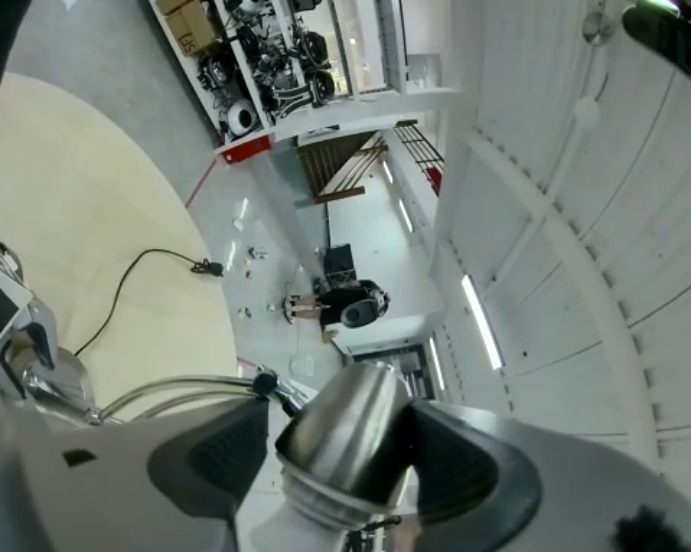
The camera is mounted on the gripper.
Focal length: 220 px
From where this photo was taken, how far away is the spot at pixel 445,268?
416.6 cm
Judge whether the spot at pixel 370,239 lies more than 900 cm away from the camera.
no
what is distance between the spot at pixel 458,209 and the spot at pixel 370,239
231.6 cm
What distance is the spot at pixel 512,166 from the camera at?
176.0 cm
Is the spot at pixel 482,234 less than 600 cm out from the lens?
yes
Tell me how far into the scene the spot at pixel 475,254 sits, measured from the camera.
305.4 cm
